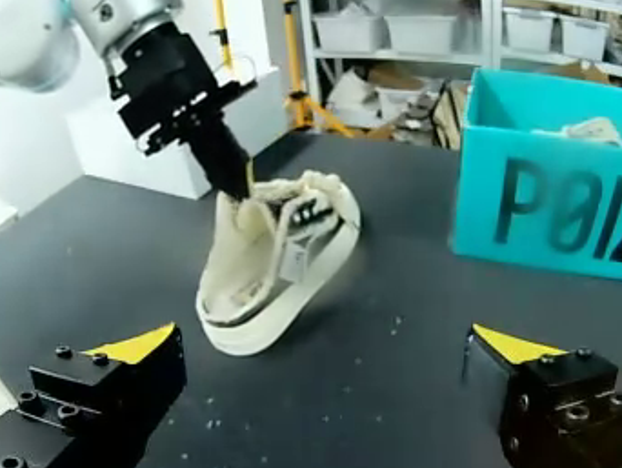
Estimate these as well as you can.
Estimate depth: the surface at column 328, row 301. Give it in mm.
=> 391 millimetres.
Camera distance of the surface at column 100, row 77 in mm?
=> 1478 millimetres.
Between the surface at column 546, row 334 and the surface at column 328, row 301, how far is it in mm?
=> 223 millimetres.
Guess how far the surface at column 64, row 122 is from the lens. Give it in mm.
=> 1382 millimetres.
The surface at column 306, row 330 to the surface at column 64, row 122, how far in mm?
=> 1588 millimetres.
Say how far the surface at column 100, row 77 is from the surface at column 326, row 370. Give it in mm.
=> 1732 millimetres.
